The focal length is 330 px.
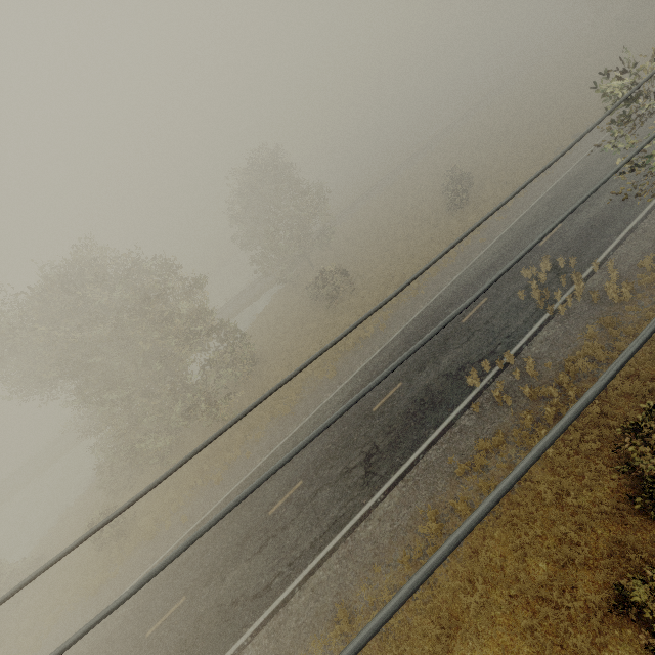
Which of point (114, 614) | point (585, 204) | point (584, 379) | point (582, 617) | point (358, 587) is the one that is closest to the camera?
point (582, 617)

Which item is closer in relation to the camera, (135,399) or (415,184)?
(135,399)

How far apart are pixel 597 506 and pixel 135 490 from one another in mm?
27861

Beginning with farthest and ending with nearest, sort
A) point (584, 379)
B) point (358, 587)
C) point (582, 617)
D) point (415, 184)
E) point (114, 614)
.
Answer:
1. point (415, 184)
2. point (114, 614)
3. point (584, 379)
4. point (358, 587)
5. point (582, 617)

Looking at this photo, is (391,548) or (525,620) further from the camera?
(391,548)

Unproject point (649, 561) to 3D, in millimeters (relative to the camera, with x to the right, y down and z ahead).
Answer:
(8722, 6337, 8875)

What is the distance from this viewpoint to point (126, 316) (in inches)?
768

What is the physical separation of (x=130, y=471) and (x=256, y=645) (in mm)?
19398

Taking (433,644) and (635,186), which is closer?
(635,186)

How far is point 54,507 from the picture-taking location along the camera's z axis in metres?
31.3

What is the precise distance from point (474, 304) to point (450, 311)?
4.63 feet

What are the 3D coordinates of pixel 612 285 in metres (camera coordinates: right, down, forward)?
(13.19, -1.97, 15.16)

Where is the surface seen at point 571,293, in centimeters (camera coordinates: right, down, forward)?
(1248, -175, 1675)

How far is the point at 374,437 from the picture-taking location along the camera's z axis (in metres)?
16.5

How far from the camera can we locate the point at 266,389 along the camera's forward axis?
26.0 meters

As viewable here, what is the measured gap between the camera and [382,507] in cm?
1392

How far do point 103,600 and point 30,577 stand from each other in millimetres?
21858

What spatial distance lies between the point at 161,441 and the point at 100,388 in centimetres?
527

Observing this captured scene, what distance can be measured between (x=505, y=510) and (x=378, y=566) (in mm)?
5130
